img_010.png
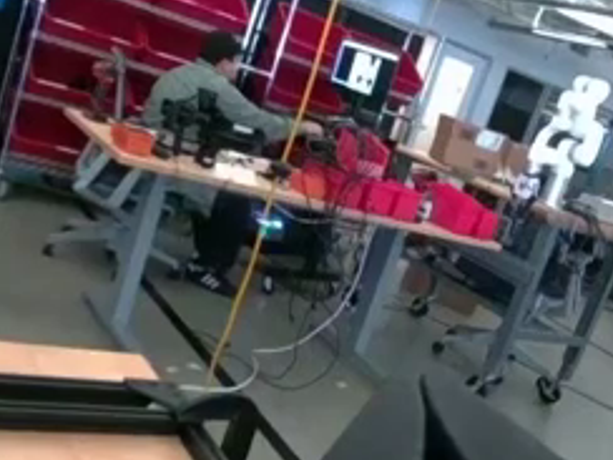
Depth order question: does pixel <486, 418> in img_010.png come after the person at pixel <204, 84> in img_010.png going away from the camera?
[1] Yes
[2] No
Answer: 2
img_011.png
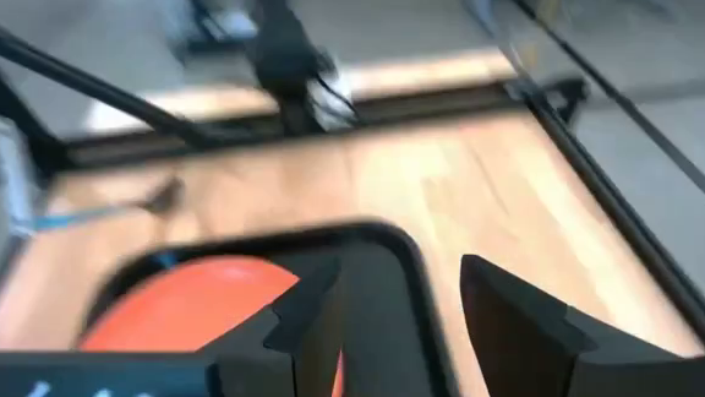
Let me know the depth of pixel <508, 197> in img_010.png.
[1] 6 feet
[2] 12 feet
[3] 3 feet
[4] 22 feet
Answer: 2
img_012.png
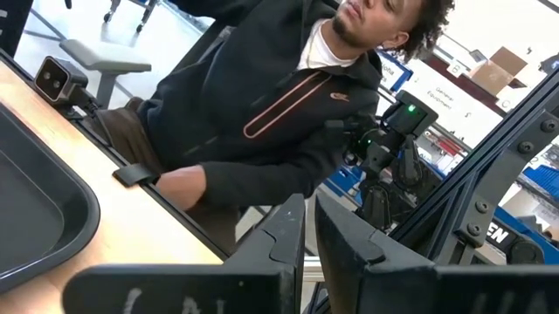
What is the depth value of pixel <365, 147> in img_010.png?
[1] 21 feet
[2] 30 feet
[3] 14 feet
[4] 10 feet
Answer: 4
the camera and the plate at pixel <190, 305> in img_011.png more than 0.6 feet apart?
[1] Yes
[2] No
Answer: 1
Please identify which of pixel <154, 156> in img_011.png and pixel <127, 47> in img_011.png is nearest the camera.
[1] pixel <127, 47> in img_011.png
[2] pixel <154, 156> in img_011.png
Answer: 2
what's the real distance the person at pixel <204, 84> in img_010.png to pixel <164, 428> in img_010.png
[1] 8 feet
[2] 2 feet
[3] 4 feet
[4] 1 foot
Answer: 1
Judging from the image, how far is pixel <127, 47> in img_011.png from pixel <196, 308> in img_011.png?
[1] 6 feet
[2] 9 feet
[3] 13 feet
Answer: 2
